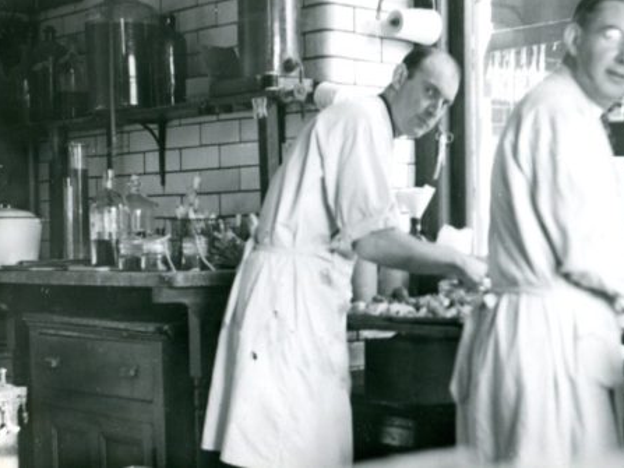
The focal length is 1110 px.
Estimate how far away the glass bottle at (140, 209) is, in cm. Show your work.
Endpoints: (137, 174), (143, 236)
Physical size: about 22.8 cm
Size in pixels = sqrt((143 - 137)^2 + (236 - 174)^2) = 62 px
Distance from the camera = focal length * physical size / size in pixels = 1110 * 22.8 / 62 = 408.2 cm
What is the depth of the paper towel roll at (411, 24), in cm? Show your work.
Endpoints: (380, 22), (443, 28)
Physical size: about 22.2 cm
Size in pixels = sqrt((443 - 380)^2 + (28 - 22)^2) = 63 px
Distance from the camera = focal length * physical size / size in pixels = 1110 * 22.2 / 63 = 391.1 cm
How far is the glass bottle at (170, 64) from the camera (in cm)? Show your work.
Endpoints: (172, 13), (171, 105)
Physical size: about 36.7 cm
Size in pixels = sqrt((172 - 171)^2 + (105 - 13)^2) = 92 px
Distance from the camera = focal length * physical size / size in pixels = 1110 * 36.7 / 92 = 442.8 cm
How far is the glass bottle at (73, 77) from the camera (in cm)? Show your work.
Endpoints: (70, 45), (73, 118)
Physical size: about 31.7 cm
Size in pixels = sqrt((73 - 70)^2 + (118 - 45)^2) = 73 px
Distance from the camera = focal length * physical size / size in pixels = 1110 * 31.7 / 73 = 482.0 cm
